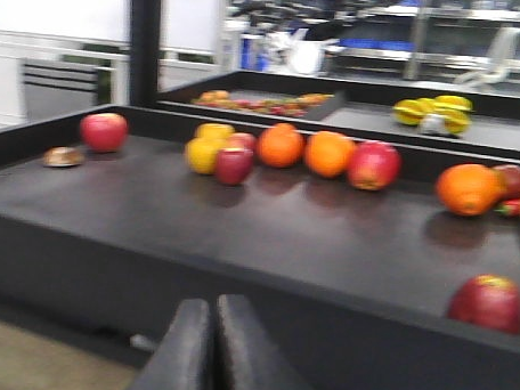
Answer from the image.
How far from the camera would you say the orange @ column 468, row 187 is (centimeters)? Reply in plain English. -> Depth: 96.4 cm.
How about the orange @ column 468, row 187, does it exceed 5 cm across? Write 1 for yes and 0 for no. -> 1
